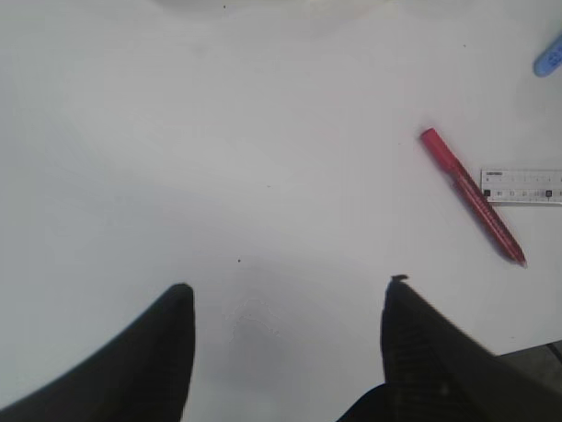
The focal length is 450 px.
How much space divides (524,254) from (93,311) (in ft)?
1.077

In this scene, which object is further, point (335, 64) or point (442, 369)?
point (335, 64)

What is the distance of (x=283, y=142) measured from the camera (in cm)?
32.8

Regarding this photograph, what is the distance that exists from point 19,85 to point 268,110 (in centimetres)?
16.4

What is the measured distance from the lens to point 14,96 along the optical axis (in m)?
0.295

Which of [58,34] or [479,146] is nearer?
[58,34]

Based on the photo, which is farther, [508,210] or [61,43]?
[508,210]

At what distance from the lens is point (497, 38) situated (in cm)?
35.2

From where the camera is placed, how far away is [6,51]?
0.293 meters

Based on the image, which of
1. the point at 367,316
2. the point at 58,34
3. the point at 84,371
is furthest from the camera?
the point at 367,316

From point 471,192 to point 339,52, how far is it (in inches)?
5.68

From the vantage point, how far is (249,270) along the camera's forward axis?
0.328 m

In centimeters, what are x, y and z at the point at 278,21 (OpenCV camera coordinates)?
(-0.2, -13.6, 32.3)

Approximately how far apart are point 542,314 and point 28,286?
386 millimetres

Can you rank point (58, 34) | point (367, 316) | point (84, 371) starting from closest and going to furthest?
point (84, 371) < point (58, 34) < point (367, 316)

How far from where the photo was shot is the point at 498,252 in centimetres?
36.3

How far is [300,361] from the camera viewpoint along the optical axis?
0.338 metres

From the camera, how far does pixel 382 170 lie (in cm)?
34.2

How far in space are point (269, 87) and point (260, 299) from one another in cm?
15.4

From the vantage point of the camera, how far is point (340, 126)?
335 mm

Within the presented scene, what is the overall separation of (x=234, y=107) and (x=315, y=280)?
0.458 ft

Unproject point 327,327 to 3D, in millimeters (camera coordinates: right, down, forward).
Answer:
(35, 86, 341)

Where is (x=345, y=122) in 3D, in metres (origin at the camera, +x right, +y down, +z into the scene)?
(0.048, -0.066, 0.335)
